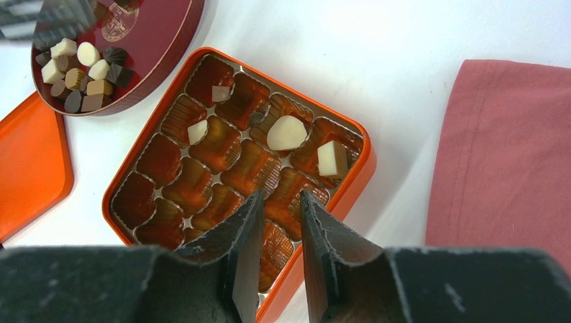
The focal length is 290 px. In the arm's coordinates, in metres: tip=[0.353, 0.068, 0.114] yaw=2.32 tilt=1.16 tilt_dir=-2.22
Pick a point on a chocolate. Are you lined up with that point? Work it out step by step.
Chocolate: pixel (120, 74)
Going straight down, the gripper lands at: (326, 210)
Gap right in the image ≈ -0.249 m
Gap up in the image ≈ 0.170 m
Image right, in the arm's axes = (cos(yaw), sin(yaw)) = (cos(2.32), sin(2.32)) = (-0.681, 0.732)
Image up, in the arm's axes = (-sin(yaw), cos(yaw)) = (-0.732, -0.681)
Move = gap right × image right + gap up × image up = -0.249 × (-0.681, 0.732) + 0.170 × (-0.732, -0.681) = (0.045, -0.298) m
Target = tip + move = (0.353, 0.068) + (0.045, -0.298) = (0.398, -0.230) m
Length of the move = √(0.045² + (-0.298)²) = 0.301 m
Lined up (within 0.02 m)? 0.301 ≥ 0.02, so no
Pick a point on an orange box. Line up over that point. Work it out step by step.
Orange box: pixel (181, 185)
Going straight down, the gripper lands at: (326, 210)
Gap right in the image ≈ -0.128 m
Gap up in the image ≈ 0.024 m
Image right, in the arm's axes = (cos(yaw), sin(yaw)) = (cos(2.32), sin(2.32)) = (-0.681, 0.732)
Image up, in the arm's axes = (-sin(yaw), cos(yaw)) = (-0.732, -0.681)
Move = gap right × image right + gap up × image up = -0.128 × (-0.681, 0.732) + 0.024 × (-0.732, -0.681) = (0.070, -0.110) m
Target = tip + move = (0.353, 0.068) + (0.070, -0.110) = (0.423, -0.042) m
Length of the move = √(0.070² + (-0.110)²) = 0.130 m
Lined up before moving (within 0.02 m)? 0.130 ≥ 0.02, so no
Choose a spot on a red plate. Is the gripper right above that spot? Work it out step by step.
Red plate: pixel (149, 28)
Going straight down, the gripper lands at: (326, 210)
Gap right in the image ≈ -0.222 m
Gap up in the image ≈ 0.237 m
Image right, in the arm's axes = (cos(yaw), sin(yaw)) = (cos(2.32), sin(2.32)) = (-0.681, 0.732)
Image up, in the arm's axes = (-sin(yaw), cos(yaw)) = (-0.732, -0.681)
Move = gap right × image right + gap up × image up = -0.222 × (-0.681, 0.732) + 0.237 × (-0.732, -0.681) = (-0.022, -0.324) m
Target = tip + move = (0.353, 0.068) + (-0.022, -0.324) = (0.331, -0.256) m
Length of the move = √((-0.022)² + (-0.324)²) = 0.325 m
Lined up (within 0.02 m)? 0.325 ≥ 0.02, so no
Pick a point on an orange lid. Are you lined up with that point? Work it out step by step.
Orange lid: pixel (36, 173)
Going straight down, the gripper lands at: (326, 210)
Gap right in the image ≈ -0.403 m
Gap up in the image ≈ 0.059 m
Image right, in the arm's axes = (cos(yaw), sin(yaw)) = (cos(2.32), sin(2.32)) = (-0.681, 0.732)
Image up, in the arm's axes = (-sin(yaw), cos(yaw)) = (-0.732, -0.681)
Move = gap right × image right + gap up × image up = -0.403 × (-0.681, 0.732) + 0.059 × (-0.732, -0.681) = (0.231, -0.335) m
Target = tip + move = (0.353, 0.068) + (0.231, -0.335) = (0.584, -0.267) m
Length of the move = √(0.231² + (-0.335)²) = 0.407 m
Lined up (within 0.02 m)? 0.407 ≥ 0.02, so no
